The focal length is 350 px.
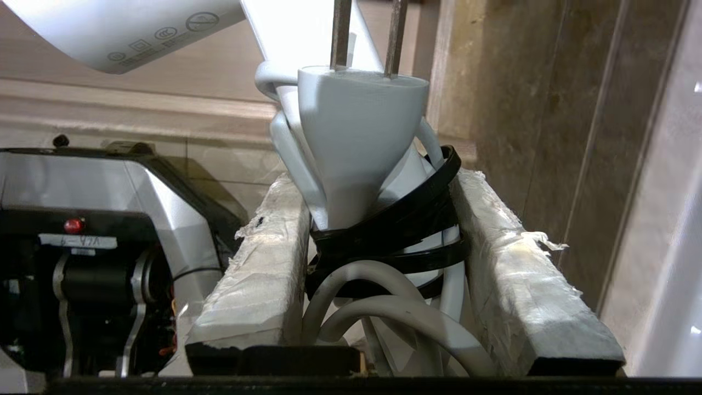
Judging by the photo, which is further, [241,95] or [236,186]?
[236,186]

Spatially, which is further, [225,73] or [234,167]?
[234,167]

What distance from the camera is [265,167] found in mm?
834

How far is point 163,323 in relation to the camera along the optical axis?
70.3cm

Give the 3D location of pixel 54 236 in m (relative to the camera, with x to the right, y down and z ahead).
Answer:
(-0.522, 0.066, 0.608)

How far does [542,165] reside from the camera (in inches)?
16.27

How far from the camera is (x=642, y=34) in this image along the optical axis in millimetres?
297

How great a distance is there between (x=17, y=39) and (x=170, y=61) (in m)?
0.22

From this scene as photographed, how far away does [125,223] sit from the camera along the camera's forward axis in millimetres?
610

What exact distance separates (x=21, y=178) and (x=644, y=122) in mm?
847

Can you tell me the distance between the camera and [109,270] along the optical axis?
24.96 inches

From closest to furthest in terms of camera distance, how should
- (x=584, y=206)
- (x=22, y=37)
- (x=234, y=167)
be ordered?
(x=584, y=206)
(x=22, y=37)
(x=234, y=167)

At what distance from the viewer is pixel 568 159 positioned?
1.221ft

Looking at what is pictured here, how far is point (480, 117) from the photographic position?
58.7cm

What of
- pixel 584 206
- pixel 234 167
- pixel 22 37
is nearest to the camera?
pixel 584 206

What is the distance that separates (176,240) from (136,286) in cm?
12.5

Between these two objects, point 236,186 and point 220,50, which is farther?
point 236,186

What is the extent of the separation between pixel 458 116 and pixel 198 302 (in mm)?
607

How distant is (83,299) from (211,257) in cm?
25.7

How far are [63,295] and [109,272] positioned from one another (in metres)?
0.10

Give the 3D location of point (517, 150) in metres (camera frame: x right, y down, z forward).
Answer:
(0.216, -0.064, 0.466)

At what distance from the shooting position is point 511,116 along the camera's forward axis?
48.4 centimetres

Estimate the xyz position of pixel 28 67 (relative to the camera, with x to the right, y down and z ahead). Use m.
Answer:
(-0.486, -0.196, 0.523)
